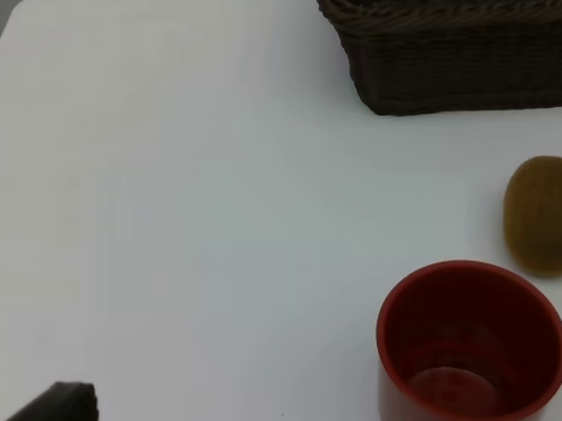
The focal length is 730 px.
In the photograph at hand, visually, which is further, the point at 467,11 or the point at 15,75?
the point at 15,75

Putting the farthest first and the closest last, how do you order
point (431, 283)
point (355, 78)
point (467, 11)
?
1. point (355, 78)
2. point (467, 11)
3. point (431, 283)

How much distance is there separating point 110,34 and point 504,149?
347mm

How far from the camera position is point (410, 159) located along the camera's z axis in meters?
0.522

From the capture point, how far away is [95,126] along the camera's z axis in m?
0.565

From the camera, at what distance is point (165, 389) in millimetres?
415

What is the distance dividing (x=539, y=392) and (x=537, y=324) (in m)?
0.032

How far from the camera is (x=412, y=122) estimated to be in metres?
0.548

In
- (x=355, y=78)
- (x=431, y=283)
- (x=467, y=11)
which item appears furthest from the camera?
(x=355, y=78)

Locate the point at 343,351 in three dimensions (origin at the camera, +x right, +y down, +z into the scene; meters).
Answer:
(0.036, 0.082, 0.423)

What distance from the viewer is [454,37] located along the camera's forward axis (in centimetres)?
47.1

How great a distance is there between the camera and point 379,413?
39.5 cm

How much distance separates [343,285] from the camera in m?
0.454

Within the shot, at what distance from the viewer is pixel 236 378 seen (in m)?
0.417

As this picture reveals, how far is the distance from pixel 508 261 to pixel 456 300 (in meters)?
0.106

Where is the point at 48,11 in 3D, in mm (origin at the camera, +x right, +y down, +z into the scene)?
(-206, -177, 669)

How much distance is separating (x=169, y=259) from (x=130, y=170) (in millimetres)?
89

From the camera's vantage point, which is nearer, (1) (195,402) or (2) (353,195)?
(1) (195,402)

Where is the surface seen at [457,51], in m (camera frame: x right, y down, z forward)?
(0.117, -0.106, 0.483)

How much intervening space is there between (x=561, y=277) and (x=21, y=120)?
407mm

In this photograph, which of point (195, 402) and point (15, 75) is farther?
point (15, 75)

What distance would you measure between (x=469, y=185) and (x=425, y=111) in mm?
75

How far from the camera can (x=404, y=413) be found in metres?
0.328
